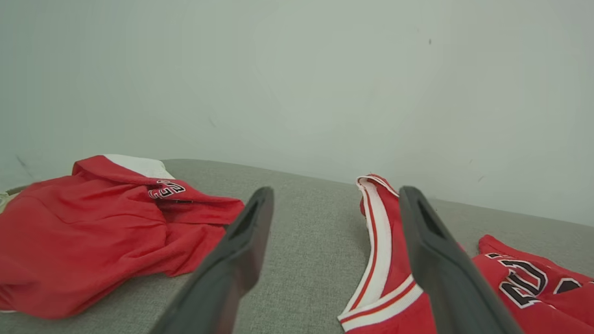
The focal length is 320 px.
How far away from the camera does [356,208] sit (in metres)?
0.401

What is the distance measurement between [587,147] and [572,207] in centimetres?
13.1

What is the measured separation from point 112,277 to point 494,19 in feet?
2.086

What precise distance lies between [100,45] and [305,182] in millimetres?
489

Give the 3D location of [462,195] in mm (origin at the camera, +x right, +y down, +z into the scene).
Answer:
(337, 59, 620)

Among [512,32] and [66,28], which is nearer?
[512,32]

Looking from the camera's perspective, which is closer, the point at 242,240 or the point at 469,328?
the point at 469,328

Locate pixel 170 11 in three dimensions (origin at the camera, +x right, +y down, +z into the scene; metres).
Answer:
(-0.227, -0.281, 0.588)

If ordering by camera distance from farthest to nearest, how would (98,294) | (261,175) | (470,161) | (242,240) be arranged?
(470,161) > (261,175) > (98,294) > (242,240)

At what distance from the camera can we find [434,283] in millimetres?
74

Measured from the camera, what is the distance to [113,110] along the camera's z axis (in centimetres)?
67.0

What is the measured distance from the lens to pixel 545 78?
523 mm

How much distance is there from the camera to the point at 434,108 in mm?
572

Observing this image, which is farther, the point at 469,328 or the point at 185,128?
the point at 185,128

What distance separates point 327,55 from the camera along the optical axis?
1.871 feet

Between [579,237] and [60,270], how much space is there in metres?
0.592

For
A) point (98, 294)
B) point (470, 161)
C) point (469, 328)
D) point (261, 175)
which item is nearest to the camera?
point (469, 328)

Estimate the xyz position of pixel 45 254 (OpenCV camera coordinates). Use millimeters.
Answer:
(-182, 64, 242)

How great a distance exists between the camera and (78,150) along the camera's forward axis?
28.04 inches

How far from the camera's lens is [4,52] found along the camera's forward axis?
66.4 centimetres

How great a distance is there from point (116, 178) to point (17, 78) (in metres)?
0.541

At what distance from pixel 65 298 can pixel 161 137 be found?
493 millimetres

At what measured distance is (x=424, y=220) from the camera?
86 mm
